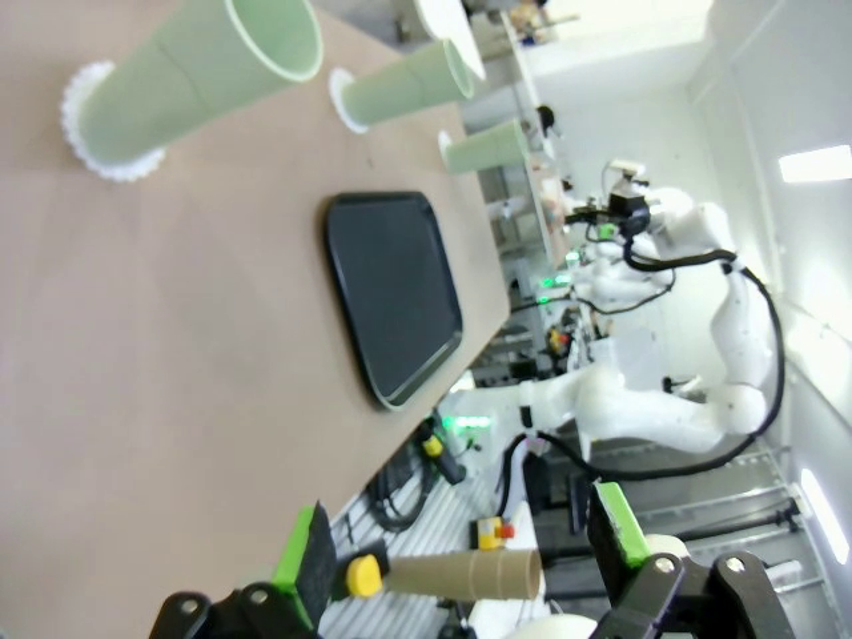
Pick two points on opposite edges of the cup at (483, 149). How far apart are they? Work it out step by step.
True size ≈ 7.2 cm
Edges: (481, 132), (487, 168)
Size in pixels = √((487 − 481)² + (168 − 132)²) = 36 px
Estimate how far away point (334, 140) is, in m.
0.563
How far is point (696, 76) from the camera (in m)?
3.566
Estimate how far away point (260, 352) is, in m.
0.394
